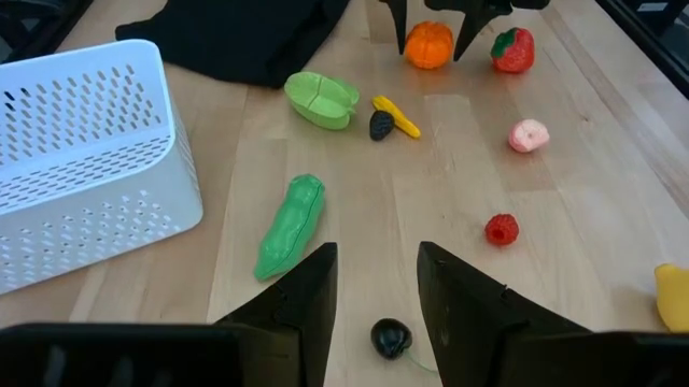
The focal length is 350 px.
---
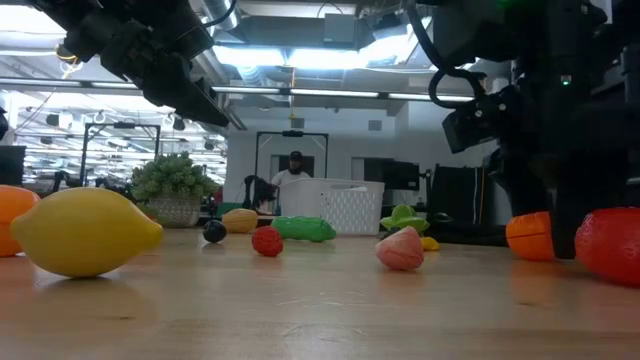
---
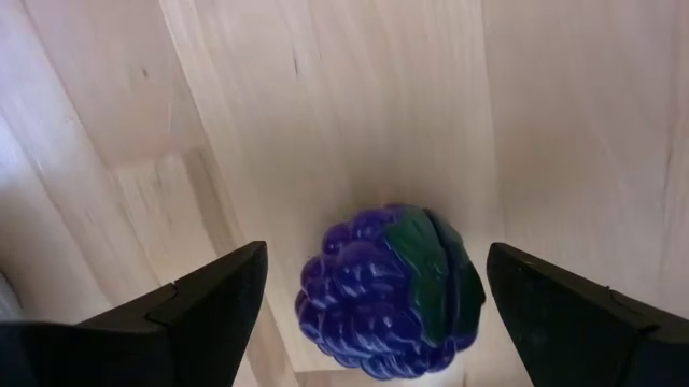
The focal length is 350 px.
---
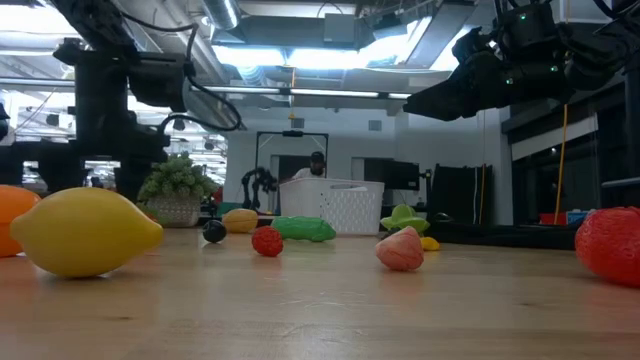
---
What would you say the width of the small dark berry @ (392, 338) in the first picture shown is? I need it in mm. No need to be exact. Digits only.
23
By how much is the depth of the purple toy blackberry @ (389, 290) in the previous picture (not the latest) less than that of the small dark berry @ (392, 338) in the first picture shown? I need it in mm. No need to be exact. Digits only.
126
